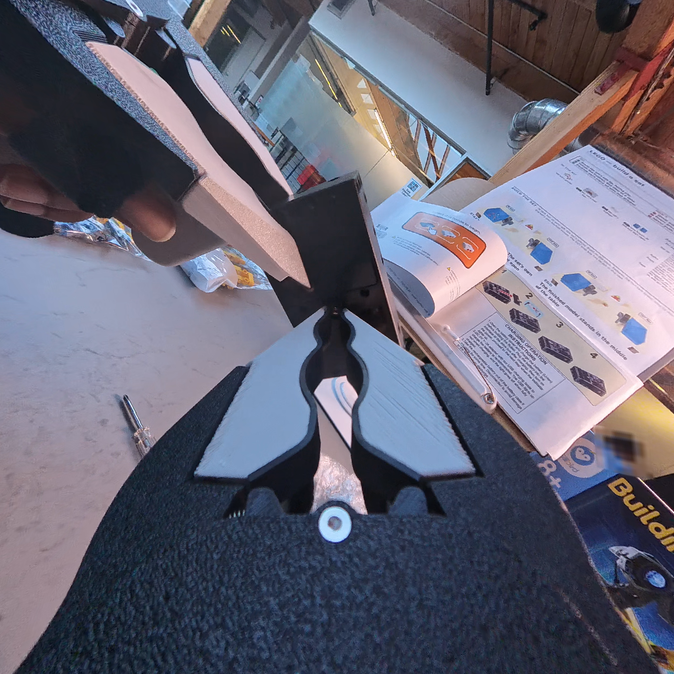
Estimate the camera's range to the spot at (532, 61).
332.0 cm
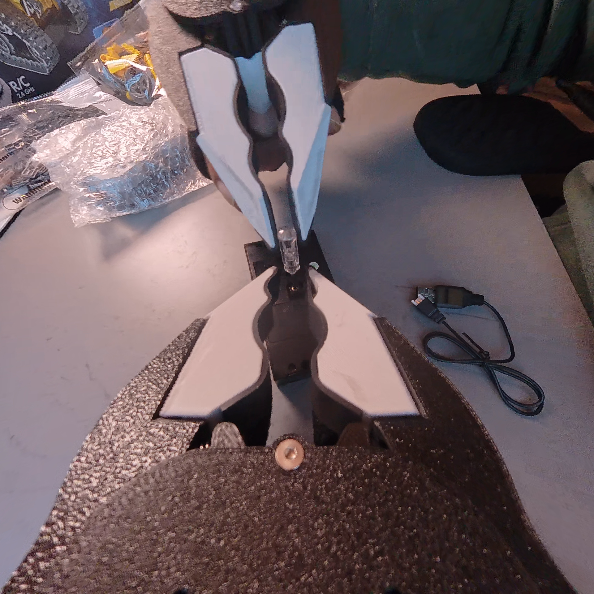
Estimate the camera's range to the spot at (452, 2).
18.6 cm
